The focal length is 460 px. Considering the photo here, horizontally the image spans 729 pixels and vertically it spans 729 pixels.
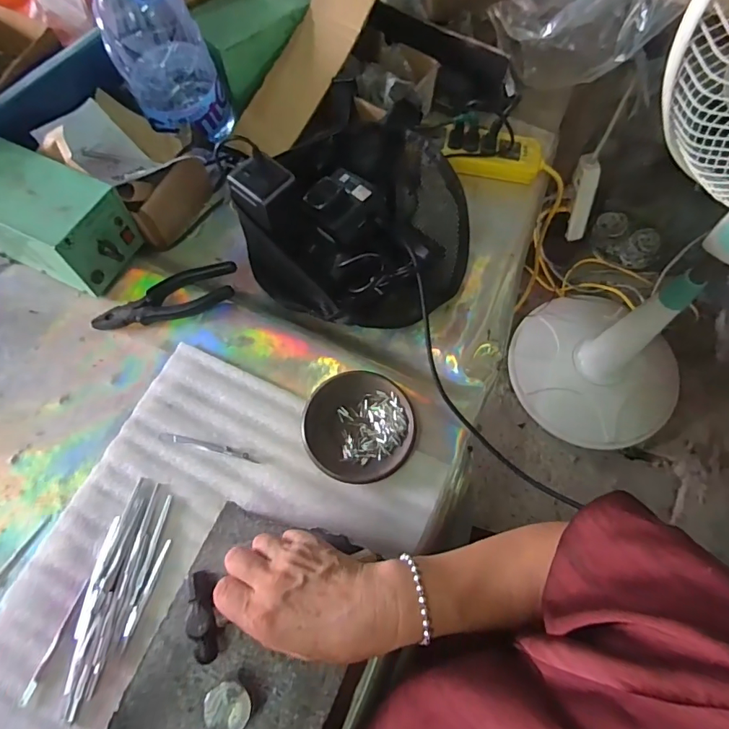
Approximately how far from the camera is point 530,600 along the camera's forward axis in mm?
330

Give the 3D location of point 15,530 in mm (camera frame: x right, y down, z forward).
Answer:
(-338, 161, 450)

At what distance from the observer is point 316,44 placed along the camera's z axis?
58.8cm

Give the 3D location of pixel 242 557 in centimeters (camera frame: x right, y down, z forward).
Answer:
(-9.1, 14.5, 34.6)

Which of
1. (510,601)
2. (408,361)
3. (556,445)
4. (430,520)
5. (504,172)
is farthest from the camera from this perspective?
(556,445)

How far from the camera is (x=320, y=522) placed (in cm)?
44.7

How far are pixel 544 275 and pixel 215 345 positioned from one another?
837 millimetres

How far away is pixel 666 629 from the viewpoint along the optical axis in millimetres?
207

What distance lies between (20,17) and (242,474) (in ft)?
1.869

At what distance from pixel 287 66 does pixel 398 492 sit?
1.808 ft

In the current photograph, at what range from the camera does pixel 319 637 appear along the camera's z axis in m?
0.307

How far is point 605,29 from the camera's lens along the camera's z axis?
616mm

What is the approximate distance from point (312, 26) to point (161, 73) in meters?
0.216

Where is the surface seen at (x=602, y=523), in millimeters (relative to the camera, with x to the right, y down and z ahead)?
(170, 114, 328)

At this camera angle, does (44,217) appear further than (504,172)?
No

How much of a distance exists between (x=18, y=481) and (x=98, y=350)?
0.152 meters

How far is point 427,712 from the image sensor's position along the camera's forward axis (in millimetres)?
277

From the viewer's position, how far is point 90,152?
0.548 m

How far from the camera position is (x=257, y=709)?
353mm

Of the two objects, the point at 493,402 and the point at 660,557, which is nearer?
the point at 660,557

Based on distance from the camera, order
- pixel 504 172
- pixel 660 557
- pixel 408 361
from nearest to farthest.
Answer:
pixel 660 557
pixel 408 361
pixel 504 172

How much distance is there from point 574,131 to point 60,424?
0.936 meters

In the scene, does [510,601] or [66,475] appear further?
[66,475]
